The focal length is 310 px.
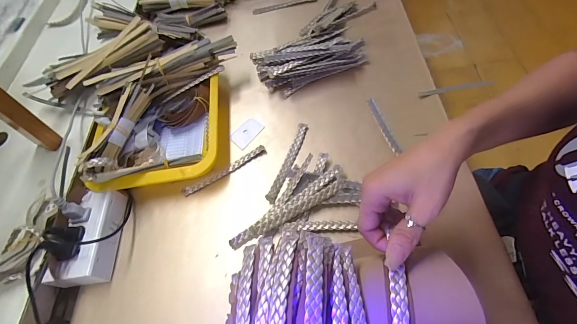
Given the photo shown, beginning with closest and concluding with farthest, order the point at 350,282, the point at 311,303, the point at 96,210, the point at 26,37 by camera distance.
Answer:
the point at 311,303 → the point at 350,282 → the point at 96,210 → the point at 26,37

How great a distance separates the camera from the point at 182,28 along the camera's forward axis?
597mm

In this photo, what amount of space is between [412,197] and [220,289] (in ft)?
0.839

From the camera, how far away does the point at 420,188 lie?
262 millimetres

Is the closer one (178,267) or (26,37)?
(178,267)

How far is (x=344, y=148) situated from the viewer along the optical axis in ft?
1.477

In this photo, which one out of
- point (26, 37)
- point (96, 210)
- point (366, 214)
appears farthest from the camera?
point (26, 37)

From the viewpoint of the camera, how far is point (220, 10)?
24.55 inches

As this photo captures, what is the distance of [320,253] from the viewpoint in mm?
246

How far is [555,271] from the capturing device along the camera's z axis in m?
0.274

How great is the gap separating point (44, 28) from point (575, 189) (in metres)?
0.890

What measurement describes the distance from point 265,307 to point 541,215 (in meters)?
0.252

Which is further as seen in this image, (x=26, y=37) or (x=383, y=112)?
(x=26, y=37)

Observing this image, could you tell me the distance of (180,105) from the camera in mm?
525

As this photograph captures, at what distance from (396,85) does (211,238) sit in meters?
0.367

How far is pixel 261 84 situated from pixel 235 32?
0.191m

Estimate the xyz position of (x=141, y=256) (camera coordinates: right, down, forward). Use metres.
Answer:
(-0.198, 0.127, 0.410)

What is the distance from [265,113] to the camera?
0.494m

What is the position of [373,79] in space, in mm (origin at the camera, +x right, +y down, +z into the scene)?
(140, -136, 504)

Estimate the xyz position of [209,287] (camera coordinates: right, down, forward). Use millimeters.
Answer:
(-98, 157, 383)

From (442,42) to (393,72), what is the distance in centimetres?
103.5

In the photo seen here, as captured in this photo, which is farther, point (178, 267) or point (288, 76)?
point (288, 76)

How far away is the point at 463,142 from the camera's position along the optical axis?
10.54 inches
